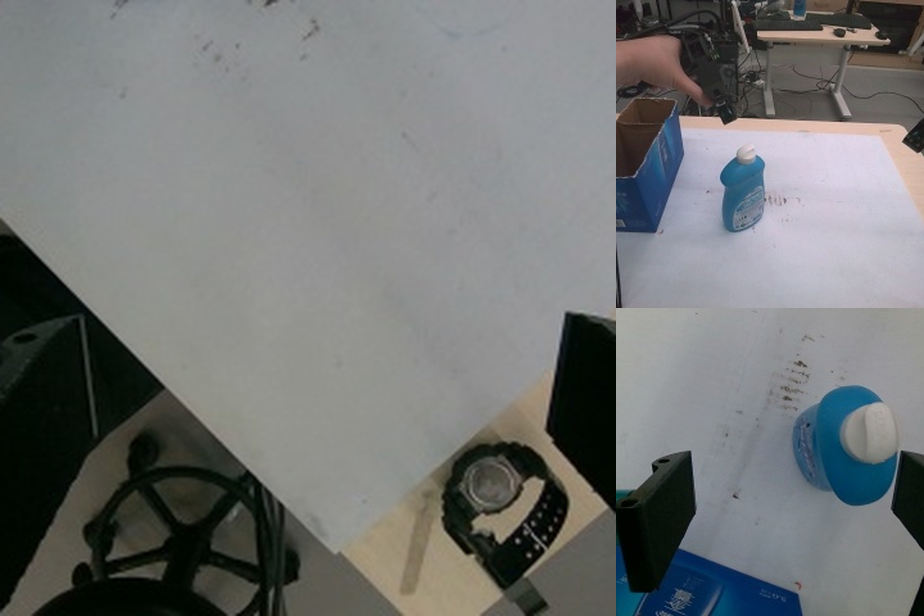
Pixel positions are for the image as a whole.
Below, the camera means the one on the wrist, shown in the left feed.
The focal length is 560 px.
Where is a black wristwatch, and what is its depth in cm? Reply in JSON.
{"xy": [498, 494], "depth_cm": 39.8}
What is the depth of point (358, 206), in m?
0.380
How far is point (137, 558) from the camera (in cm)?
105.1
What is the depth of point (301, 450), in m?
0.400
